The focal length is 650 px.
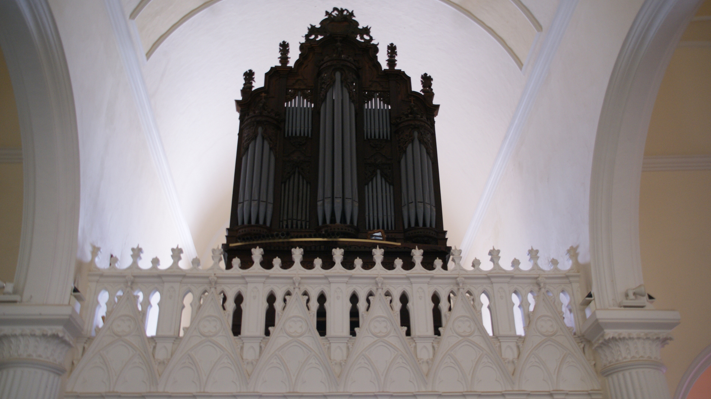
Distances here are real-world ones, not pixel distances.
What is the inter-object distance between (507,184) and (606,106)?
3.14 meters

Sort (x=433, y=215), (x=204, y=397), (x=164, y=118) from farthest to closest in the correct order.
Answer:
1. (x=164, y=118)
2. (x=433, y=215)
3. (x=204, y=397)

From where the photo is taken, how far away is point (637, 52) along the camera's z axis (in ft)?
17.2

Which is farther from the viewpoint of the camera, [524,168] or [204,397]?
[524,168]

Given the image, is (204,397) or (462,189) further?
(462,189)

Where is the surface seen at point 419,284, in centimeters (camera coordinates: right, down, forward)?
(56, 75, 566)

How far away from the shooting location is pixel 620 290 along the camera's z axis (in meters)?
5.42

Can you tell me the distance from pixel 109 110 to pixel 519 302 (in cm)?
428

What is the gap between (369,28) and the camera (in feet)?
28.6

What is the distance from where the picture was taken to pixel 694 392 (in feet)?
22.8

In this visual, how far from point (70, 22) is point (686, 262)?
20.1 feet

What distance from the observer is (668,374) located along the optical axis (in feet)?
19.7

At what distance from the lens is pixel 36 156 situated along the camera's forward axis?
5263 mm

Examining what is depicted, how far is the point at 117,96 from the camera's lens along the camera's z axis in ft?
21.5

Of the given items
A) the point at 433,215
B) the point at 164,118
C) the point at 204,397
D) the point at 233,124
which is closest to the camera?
the point at 204,397

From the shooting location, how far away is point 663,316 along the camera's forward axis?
17.0 ft

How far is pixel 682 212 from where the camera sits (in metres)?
6.64

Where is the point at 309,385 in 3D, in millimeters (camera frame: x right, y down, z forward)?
(-367, 1482, 5176)

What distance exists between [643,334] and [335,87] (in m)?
4.52

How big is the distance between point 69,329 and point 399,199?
11.8 ft

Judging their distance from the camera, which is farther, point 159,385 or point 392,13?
point 392,13

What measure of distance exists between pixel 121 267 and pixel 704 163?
6.38 metres

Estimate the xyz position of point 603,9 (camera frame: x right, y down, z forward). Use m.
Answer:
(2.15, -1.65, 5.62)
